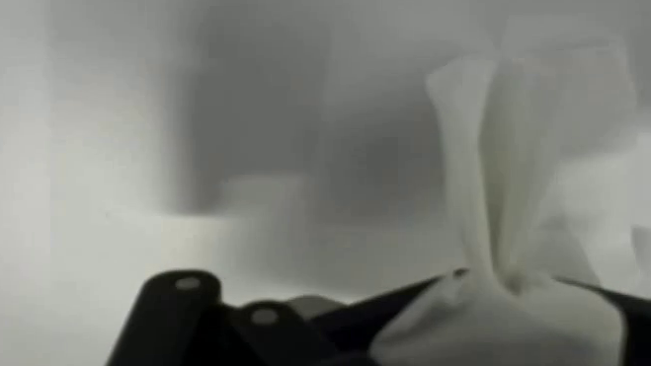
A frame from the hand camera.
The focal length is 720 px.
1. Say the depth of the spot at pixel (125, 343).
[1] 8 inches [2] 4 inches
2
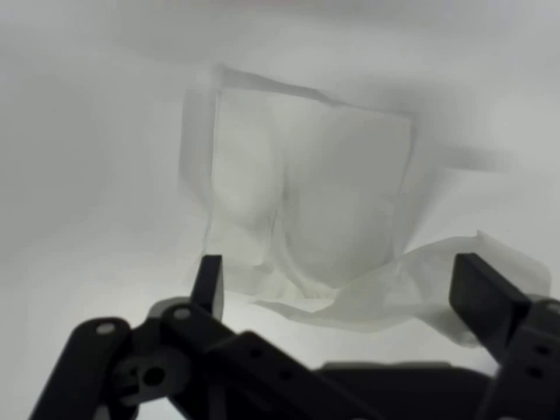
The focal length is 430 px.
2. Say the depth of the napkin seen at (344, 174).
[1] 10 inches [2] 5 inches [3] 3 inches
1
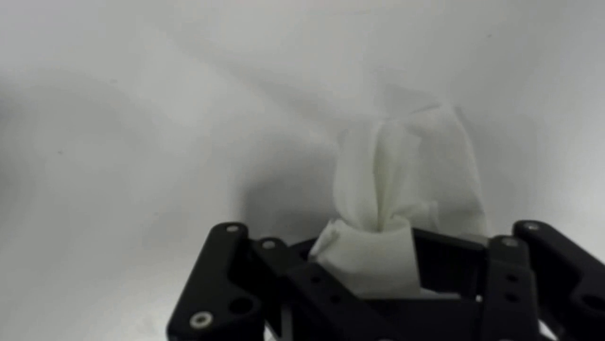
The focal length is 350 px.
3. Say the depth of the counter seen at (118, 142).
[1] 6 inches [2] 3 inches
1
